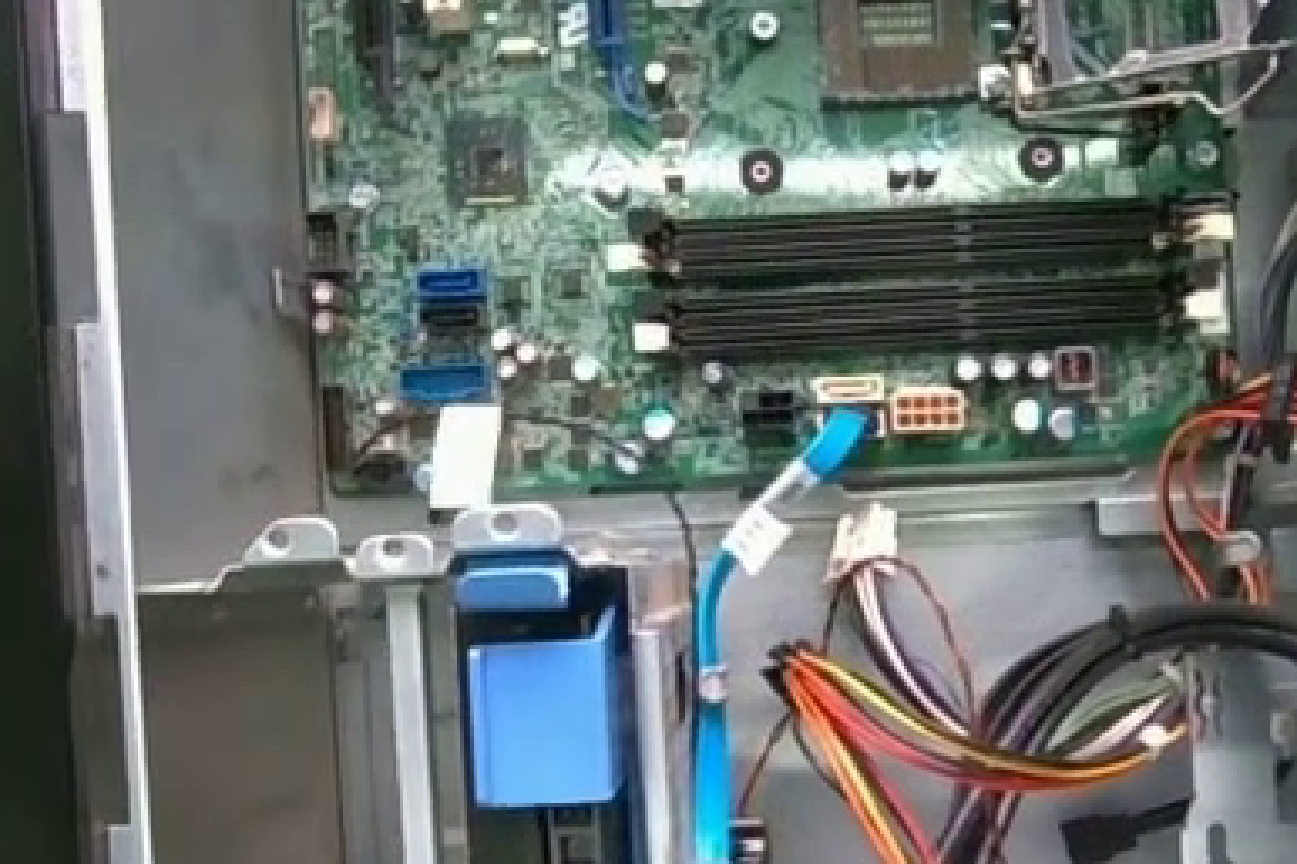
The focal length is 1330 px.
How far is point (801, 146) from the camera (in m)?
0.350
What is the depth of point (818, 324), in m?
0.344
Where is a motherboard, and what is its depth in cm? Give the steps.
Pixel: (767, 72)
Opposite edges: (307, 110), (1221, 110)
Size in pixels = 1221 − 307 = 914 px
True size ≈ 23.8 cm
Depth = focal length × true size ÷ size in pixels = 1330 × 23.8 ÷ 914 = 34.6 cm
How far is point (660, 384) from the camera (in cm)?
34.9
